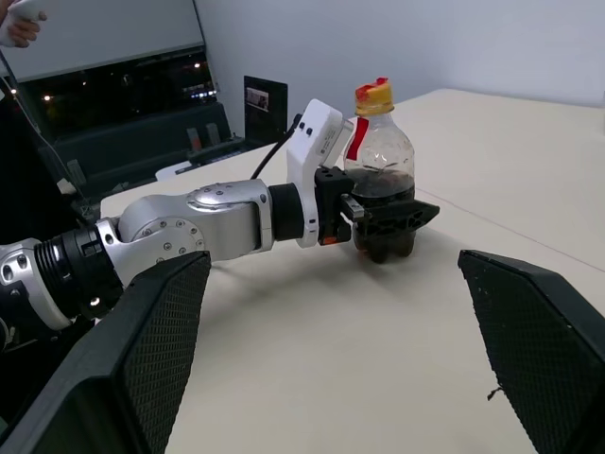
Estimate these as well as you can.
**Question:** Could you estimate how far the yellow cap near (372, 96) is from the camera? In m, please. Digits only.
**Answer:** 0.297

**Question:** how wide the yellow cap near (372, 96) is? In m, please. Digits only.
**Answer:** 0.029

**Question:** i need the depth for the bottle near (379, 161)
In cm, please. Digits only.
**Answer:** 31.7

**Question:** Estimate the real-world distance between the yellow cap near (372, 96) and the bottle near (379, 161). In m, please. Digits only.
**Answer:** 0.053

